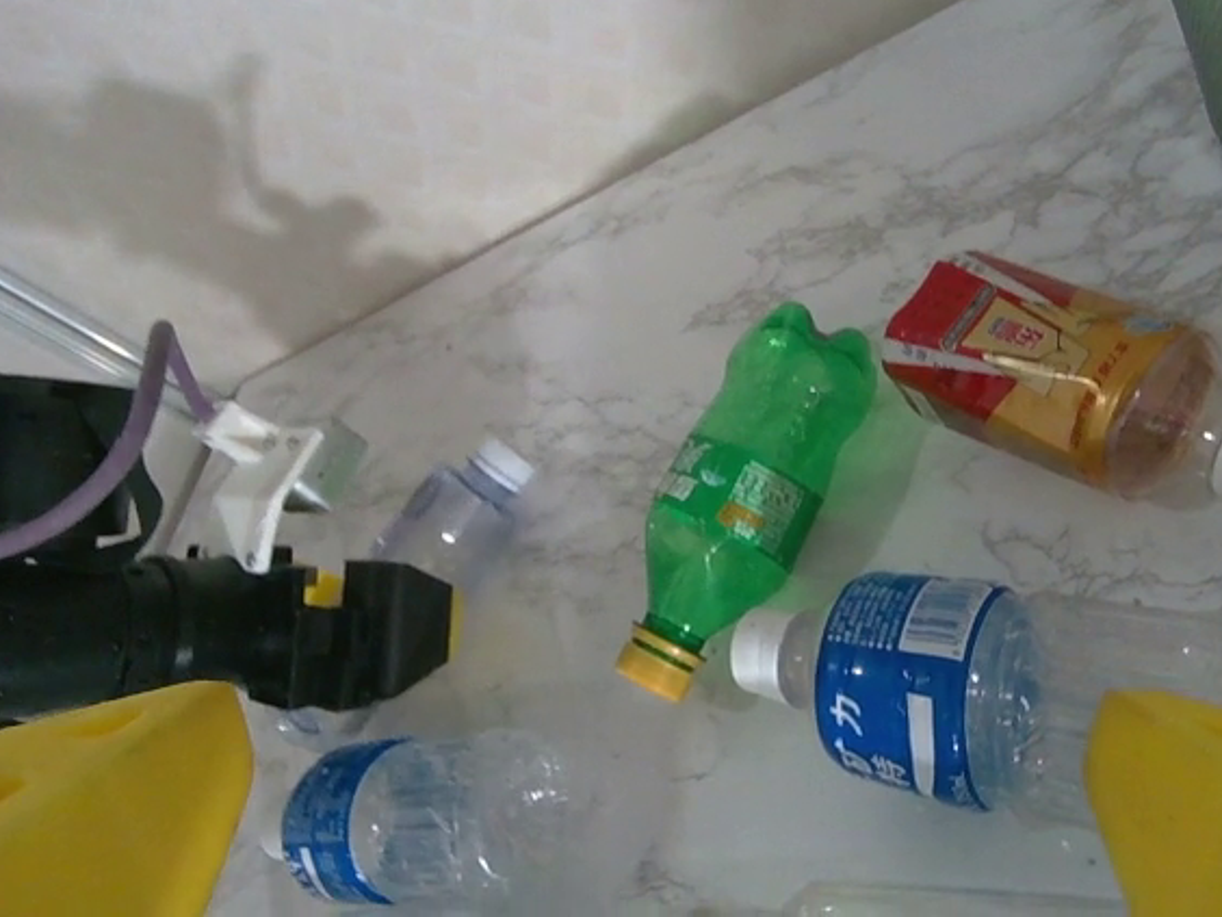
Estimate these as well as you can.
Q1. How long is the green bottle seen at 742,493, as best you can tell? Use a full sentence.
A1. The span of the green bottle seen at 742,493 along its longest direction is 151 mm.

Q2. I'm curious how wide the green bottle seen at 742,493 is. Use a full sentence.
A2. From the image, the width of the green bottle seen at 742,493 is estimated at 57 mm.

